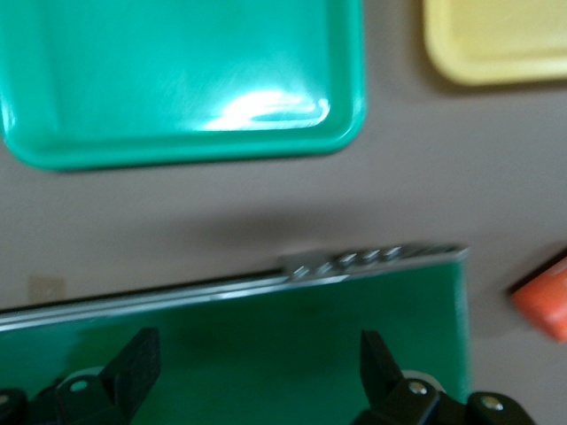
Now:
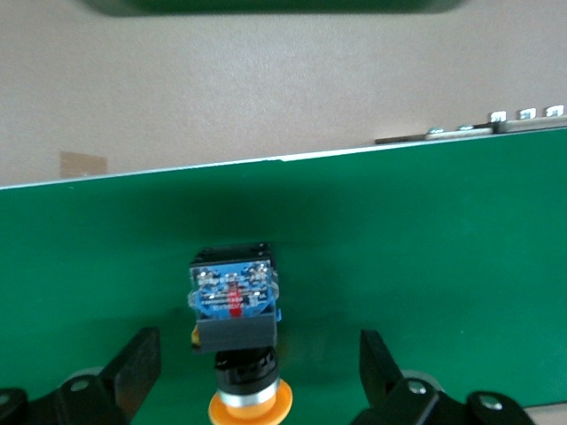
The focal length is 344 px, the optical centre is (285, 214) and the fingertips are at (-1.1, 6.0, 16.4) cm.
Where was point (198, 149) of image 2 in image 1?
[142, 269]
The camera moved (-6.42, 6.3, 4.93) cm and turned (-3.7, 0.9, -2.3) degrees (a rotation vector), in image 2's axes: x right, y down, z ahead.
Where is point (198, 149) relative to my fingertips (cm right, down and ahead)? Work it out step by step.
Match in image 1: (142, 269)
Lens distortion: small
Without the rotation = (142, 269) rotated by (3.7, -0.9, 2.3) degrees = (135, 241)
Parallax in y = 241 − 149 = 92 px
Pixels from centre = 241 − 214 = 27 px
Depth = (focal length × move down − pixels from centre × move ahead) / parallax = (344 × 6.3 − 27 × 4.93) / 92 = (2167.2 − 133.11) / 92 = 2034.09 / 92 = 22.1 cm
Right of the camera = (x − centre x) × depth / focal length = (198 − 285) × 22.1 / 344 = -5.6 cm
Down from the camera = (y − centre y) × depth / focal length = (149 − 214) × 22.1 / 344 = -4.2 cm
Offset = (right, down, depth) − fingertips = (-5.6, -4.2, 22.1) − (-1.1, 6.0, 16.4) = (-4.5, -10.2, 5.7) cm
Would closing now pinch that exact spot? no
